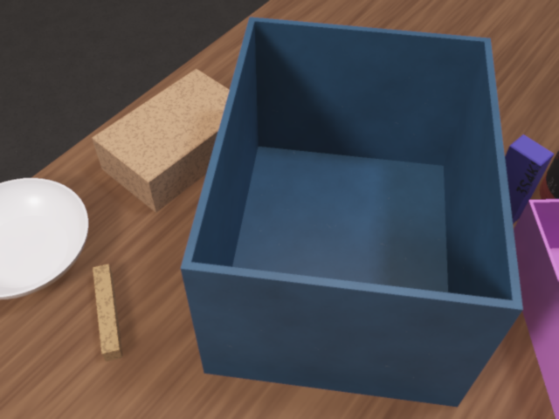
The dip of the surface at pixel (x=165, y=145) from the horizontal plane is 0°.
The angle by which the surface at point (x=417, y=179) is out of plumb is 90°.
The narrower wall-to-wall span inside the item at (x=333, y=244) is 0.154m.
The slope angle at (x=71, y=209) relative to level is 47°.
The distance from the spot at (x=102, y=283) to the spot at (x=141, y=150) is 0.106m.
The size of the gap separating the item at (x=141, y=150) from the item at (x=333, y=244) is 0.007m.
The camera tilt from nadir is 38°.
